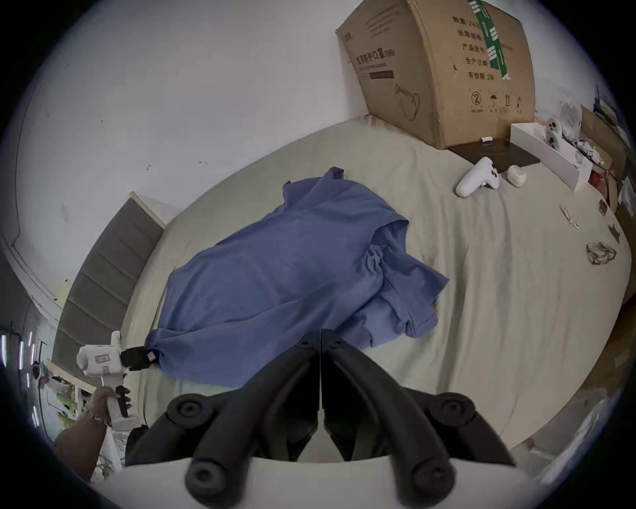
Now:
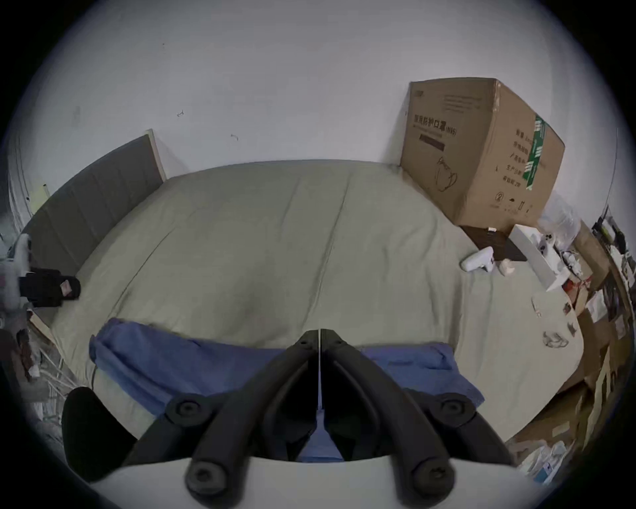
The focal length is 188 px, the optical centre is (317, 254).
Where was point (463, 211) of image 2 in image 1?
[442, 131]
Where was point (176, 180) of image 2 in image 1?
[173, 222]
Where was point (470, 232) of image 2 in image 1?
[461, 150]
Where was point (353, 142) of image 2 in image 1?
[312, 113]
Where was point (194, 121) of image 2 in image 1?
[163, 166]
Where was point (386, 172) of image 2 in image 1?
[353, 125]
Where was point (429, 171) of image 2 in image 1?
[394, 105]
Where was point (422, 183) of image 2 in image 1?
[393, 120]
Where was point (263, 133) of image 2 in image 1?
[225, 146]
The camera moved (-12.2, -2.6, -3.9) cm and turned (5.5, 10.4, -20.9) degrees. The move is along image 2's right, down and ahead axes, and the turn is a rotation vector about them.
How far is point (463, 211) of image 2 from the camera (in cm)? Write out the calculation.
Same point in image 1: (442, 131)
Lens distortion: too large to triangulate
Depth ≈ 48.4 cm
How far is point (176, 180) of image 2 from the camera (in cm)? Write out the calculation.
Same point in image 1: (173, 222)
Lens distortion: too large to triangulate
Depth ≈ 87.3 cm
